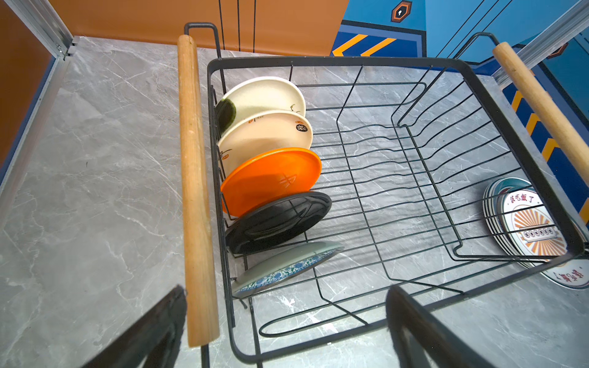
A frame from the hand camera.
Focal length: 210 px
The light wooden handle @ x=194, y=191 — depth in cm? The camera is 15.2 cm from the light wooden handle @ x=194, y=191.
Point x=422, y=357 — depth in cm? The camera is 7.9 cm from point x=422, y=357.
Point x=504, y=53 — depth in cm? The camera is 30.5 cm from point x=504, y=53.
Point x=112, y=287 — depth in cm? The camera is 28.2 cm from point x=112, y=287.
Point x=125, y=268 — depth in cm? The camera is 29.3 cm from point x=125, y=268.
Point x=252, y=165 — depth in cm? The camera is 23.6 cm from point x=252, y=165.
